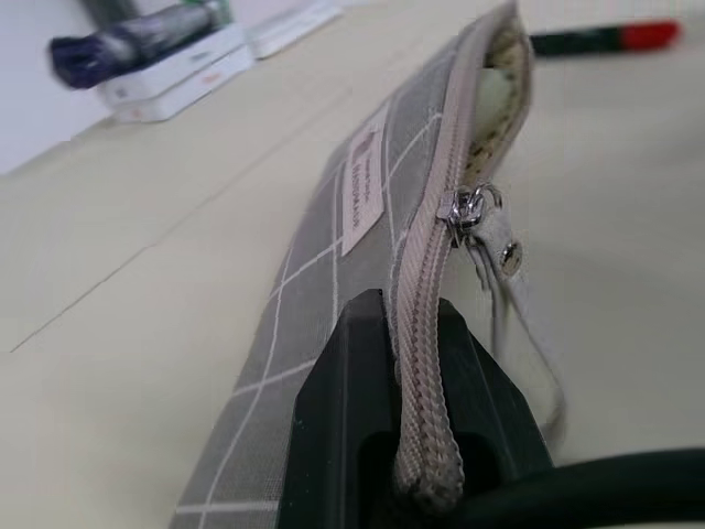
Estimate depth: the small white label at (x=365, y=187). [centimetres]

Around 14.4 centimetres.

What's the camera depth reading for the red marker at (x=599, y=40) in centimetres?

Roughly 29.7 centimetres from the viewpoint.

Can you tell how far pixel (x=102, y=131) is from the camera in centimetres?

The depth is 52.9 centimetres.

